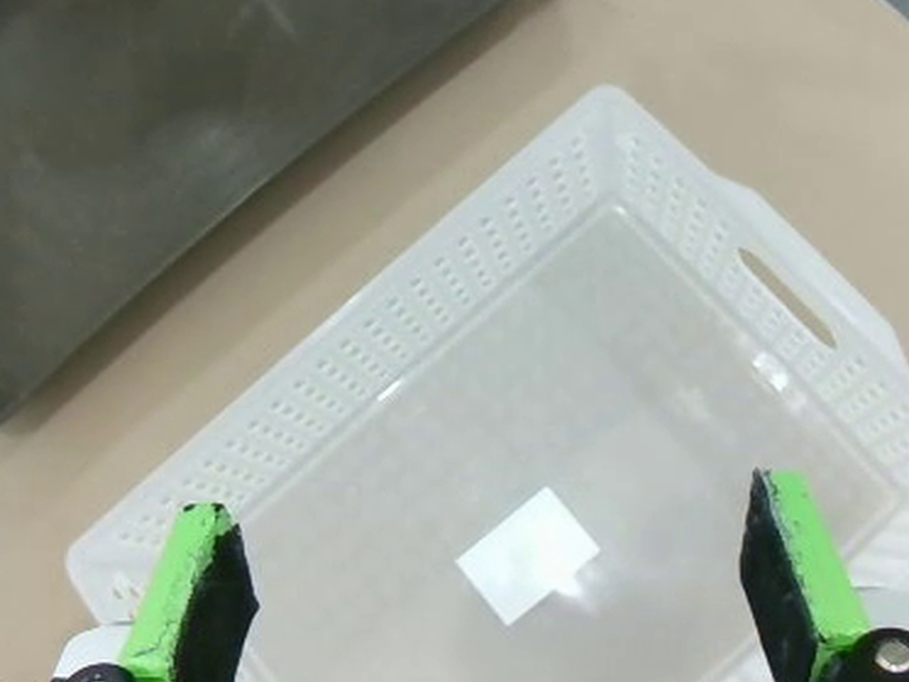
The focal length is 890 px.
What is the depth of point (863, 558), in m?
0.323
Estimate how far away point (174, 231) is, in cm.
43.0
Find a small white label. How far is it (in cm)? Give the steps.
Location: (529, 558)
Opposite edges: (484, 597), (576, 521)
Size in pixels = √((576 - 484)² + (597 - 521)²) = 119 px
True size ≈ 5.1 cm
Depth = focal length · true size / size in pixels = 890 · 5.1 / 119 = 38.1 cm
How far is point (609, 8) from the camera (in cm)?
43.0
